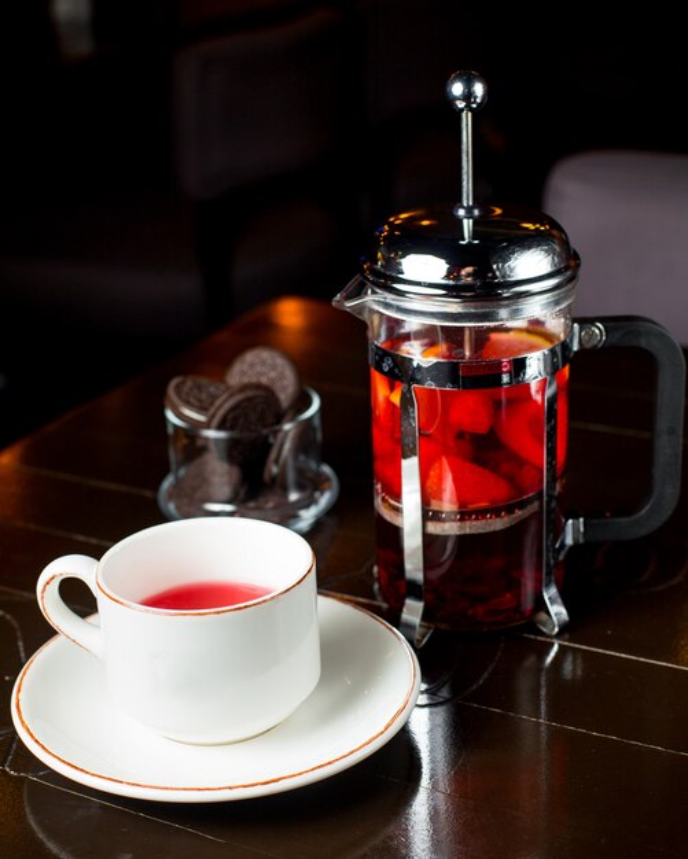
| nearer item, the chocolate sandwich cookie @ (246, 420) vs the chrome lid @ (468, 239) | the chrome lid |
| Distance (the white saucer @ (221, 770), the chrome lid @ (468, 239)) | 239 mm |
| the french press distance from lens | 812 mm |
| the metal band around carafe @ (411, 460) distance to camera | 825 mm |
| measured depth of the white teacup | 734 mm |
| the white saucer range from camera | 743 mm |
